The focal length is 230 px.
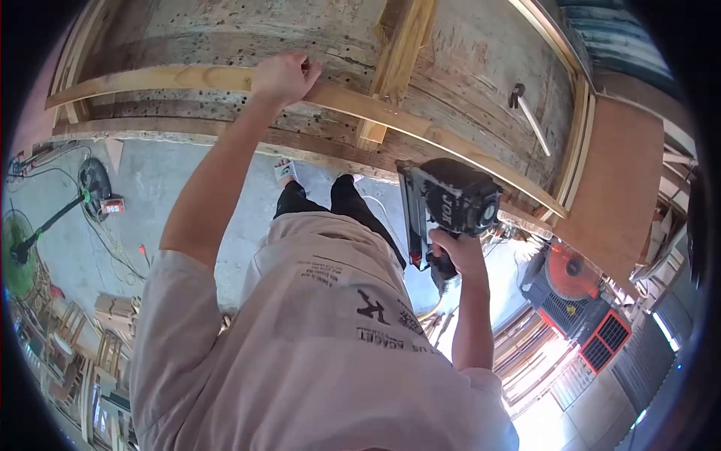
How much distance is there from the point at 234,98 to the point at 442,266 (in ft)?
1.714

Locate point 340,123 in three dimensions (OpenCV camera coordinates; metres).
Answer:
(-0.030, -0.233, 0.458)

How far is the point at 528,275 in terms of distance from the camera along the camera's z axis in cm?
237.8

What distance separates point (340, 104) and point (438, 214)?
0.245 meters

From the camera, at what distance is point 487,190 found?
9.36 inches

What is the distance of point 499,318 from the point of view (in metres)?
2.857

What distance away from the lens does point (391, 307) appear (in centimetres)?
27.8

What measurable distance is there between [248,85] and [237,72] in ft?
0.109

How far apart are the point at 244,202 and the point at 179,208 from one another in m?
1.078

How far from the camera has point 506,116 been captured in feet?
1.758

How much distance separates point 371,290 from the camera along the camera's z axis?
10.80 inches

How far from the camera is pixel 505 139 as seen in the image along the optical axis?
57.3 centimetres

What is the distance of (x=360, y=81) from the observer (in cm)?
42.5

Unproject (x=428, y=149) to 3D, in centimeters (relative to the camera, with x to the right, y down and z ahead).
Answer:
(18.3, -20.5, 52.8)

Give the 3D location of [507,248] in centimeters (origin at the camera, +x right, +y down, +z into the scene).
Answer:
(155.8, 17.1, 197.6)

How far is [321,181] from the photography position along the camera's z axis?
1.199 metres

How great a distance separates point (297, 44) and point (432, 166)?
374 mm
